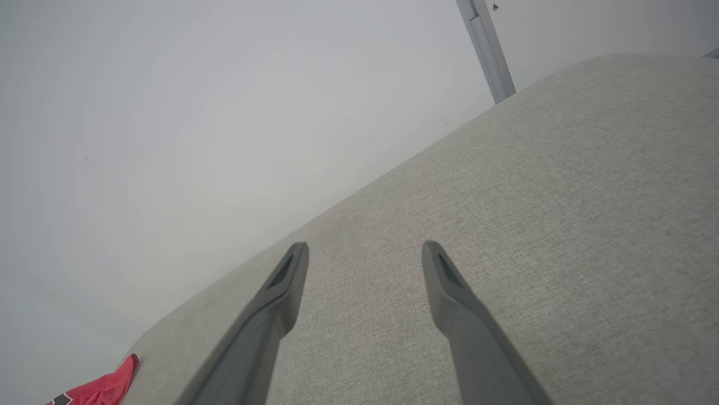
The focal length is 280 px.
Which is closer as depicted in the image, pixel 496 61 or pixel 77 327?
pixel 496 61

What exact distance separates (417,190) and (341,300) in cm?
15.5

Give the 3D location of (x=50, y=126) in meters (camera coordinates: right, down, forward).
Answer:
(-0.611, -0.154, 0.526)

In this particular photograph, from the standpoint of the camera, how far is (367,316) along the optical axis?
239 mm

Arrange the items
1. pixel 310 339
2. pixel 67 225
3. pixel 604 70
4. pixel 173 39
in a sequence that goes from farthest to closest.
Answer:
pixel 67 225 → pixel 173 39 → pixel 604 70 → pixel 310 339

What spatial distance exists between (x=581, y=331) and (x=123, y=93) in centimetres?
72.5

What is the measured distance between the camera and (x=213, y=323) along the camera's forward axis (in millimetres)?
393

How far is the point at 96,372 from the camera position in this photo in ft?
2.716

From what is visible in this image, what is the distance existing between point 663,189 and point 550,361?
0.441 feet

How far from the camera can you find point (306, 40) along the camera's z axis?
0.494 meters

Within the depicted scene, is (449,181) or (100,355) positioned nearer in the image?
(449,181)

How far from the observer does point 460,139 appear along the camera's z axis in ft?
1.237

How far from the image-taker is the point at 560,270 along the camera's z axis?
0.176m

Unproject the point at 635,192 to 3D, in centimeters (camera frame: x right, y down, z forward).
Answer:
(18.7, -0.7, 18.2)

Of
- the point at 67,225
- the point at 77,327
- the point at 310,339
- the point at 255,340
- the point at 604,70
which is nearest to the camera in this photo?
the point at 255,340

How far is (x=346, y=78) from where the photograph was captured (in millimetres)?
530

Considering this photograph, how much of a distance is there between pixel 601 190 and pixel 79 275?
1.043 meters

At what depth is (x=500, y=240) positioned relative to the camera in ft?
0.714

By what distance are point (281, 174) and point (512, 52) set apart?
54.6cm

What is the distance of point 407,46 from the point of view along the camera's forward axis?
51.1 cm

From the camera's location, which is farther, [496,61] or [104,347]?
[104,347]

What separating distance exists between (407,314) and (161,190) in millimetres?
620

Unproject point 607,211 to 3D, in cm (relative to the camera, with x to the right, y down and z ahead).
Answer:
(16.8, 0.6, 18.4)
